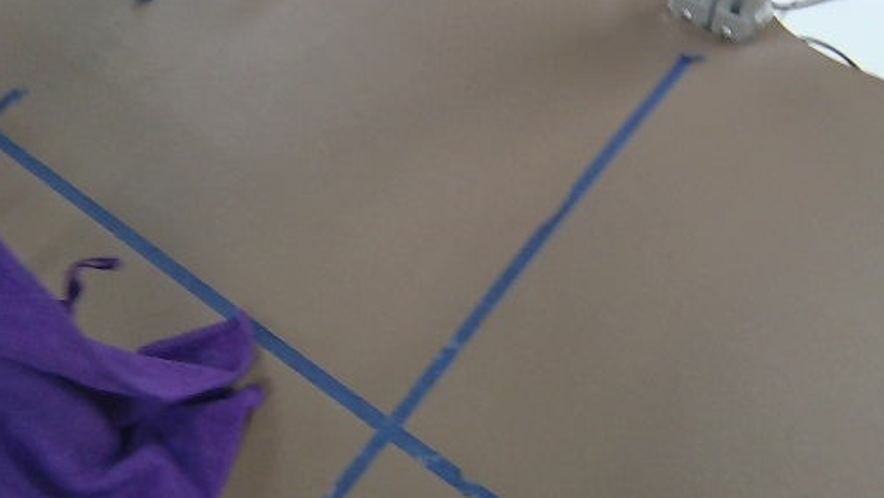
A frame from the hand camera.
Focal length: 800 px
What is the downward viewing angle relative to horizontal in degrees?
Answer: 62
